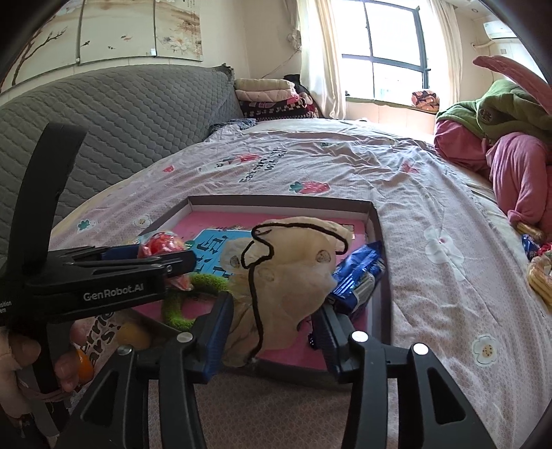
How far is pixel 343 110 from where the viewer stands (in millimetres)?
2063

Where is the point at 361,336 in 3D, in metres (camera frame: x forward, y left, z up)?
(0.072, -0.034, -0.037)

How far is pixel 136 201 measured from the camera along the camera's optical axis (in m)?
0.42

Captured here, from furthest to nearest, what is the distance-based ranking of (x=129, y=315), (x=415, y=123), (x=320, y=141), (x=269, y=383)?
(x=415, y=123) → (x=320, y=141) → (x=129, y=315) → (x=269, y=383)

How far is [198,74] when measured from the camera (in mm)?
1054

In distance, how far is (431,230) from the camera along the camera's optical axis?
0.792 ft

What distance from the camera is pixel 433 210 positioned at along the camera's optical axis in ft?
0.92

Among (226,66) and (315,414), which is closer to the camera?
(315,414)

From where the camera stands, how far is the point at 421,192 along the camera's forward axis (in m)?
0.33

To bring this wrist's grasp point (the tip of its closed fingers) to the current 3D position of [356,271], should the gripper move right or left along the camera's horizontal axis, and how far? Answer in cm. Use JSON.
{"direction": "right", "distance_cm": 5.1}

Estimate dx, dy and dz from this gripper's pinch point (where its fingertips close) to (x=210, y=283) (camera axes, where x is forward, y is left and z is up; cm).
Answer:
(5.6, 5.9, -0.1)

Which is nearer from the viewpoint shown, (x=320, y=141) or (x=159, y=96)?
(x=320, y=141)

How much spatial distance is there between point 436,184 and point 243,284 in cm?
46.6

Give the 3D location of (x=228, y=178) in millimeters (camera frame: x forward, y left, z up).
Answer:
(462, 103, 146)

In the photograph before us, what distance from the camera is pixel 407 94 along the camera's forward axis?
179.8 centimetres

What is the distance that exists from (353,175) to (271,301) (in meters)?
0.40

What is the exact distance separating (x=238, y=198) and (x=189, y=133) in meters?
0.99

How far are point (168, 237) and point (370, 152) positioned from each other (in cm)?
56.6

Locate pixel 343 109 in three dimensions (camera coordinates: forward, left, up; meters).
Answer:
(2.059, -0.818, 1.567)

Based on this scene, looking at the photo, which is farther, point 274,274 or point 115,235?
point 115,235

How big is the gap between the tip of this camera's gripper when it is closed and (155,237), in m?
0.12

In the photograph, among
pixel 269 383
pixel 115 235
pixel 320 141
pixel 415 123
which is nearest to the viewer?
pixel 269 383

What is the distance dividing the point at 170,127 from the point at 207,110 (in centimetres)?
38.8

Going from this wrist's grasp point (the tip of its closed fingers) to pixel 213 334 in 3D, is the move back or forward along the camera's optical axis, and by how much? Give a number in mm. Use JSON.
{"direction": "back", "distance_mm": 50}

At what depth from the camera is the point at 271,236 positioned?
11.0 cm

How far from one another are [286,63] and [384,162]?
242.9 cm

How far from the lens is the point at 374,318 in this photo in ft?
0.50
